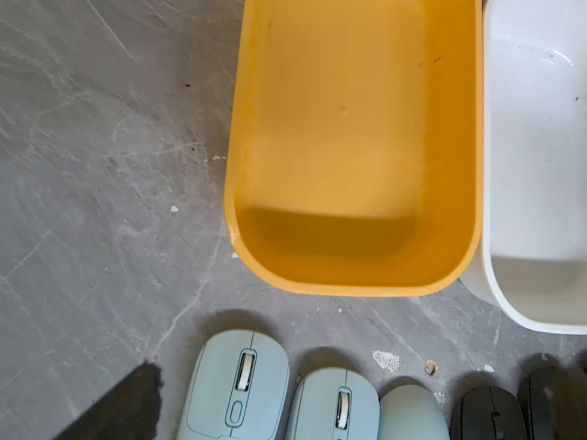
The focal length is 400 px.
what is distance between point <46, 142> and point <539, 65>
(in m)
Estimated: 0.397 m.
How far does the camera sit from point <188, 339>? (in m)
Close to 0.283 m.
From the camera, how far is point <465, 315>? (in m)
Roughly 0.314 m.
